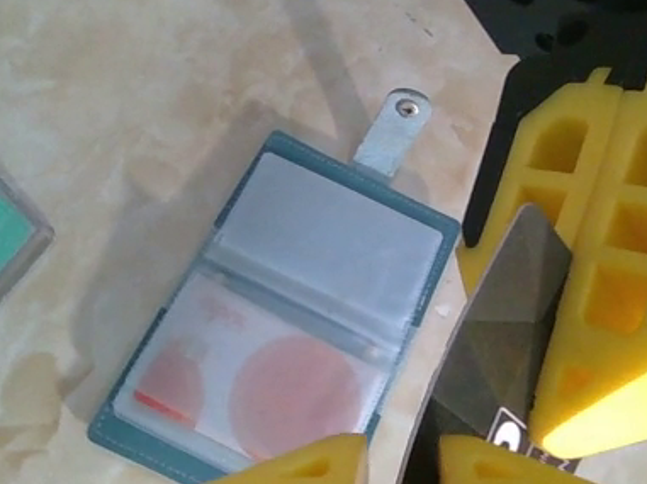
Is the list [the red-and-white card seen at (264, 389), the dark credit card seen at (506, 321)] already sorted by image x from largest to smallest, with x growing rightward?

No

A gripper starting at the camera moves straight at a fixed speed. Which of the red-and-white card seen at (264, 389) or the dark credit card seen at (506, 321) takes less time to reach?

The dark credit card

Someone behind the camera has a finger on the dark credit card seen at (506, 321). Should I tell them to slide it right or left to reach the red-and-white card seen at (264, 389)?

Left

